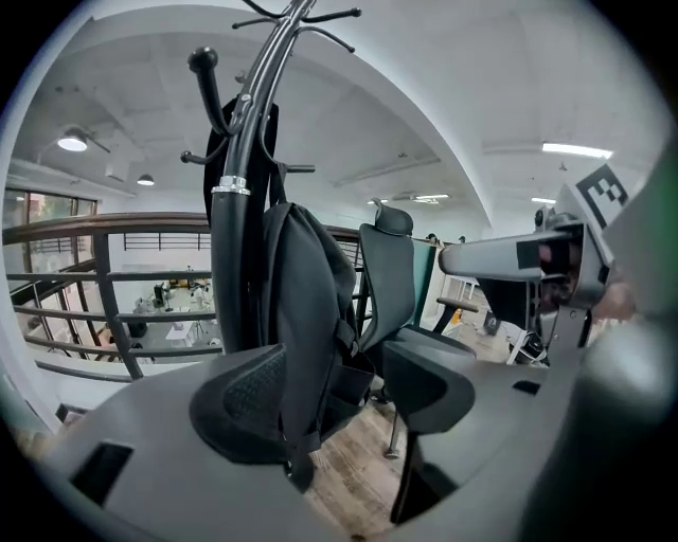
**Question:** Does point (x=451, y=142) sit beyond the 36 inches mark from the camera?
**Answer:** yes

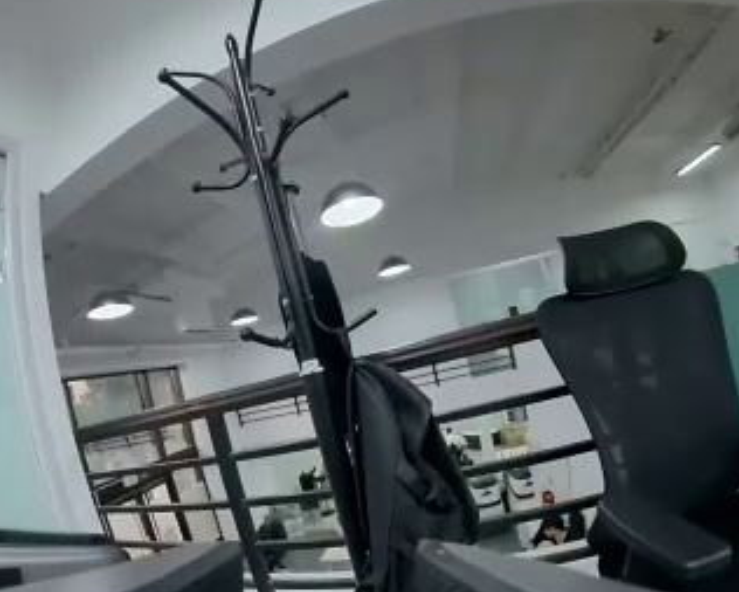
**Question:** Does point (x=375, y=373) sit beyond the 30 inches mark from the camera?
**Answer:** no

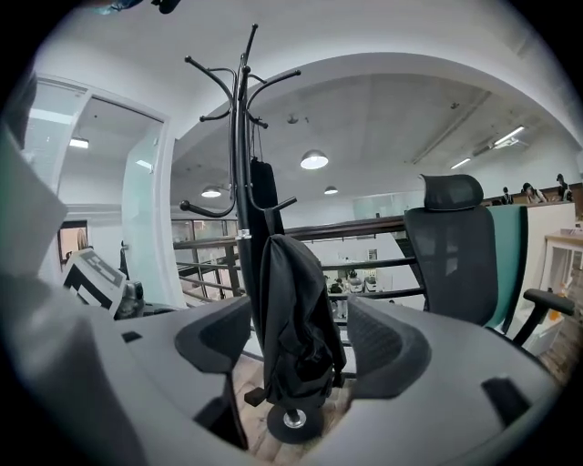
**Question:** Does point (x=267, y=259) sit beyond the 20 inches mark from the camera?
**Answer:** no

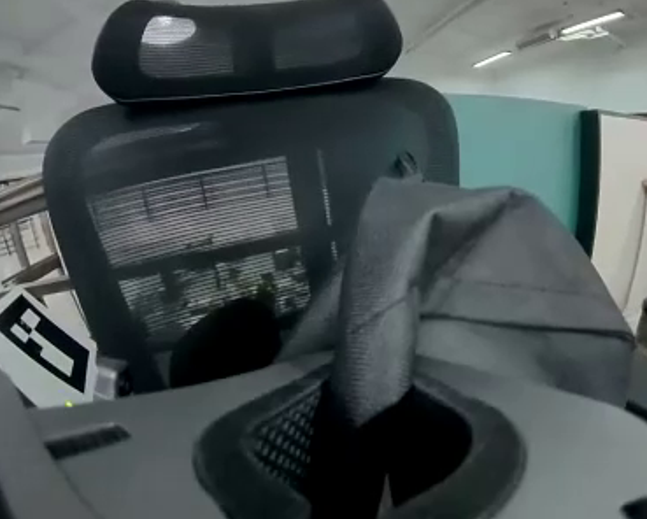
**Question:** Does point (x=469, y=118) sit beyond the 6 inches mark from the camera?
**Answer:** yes

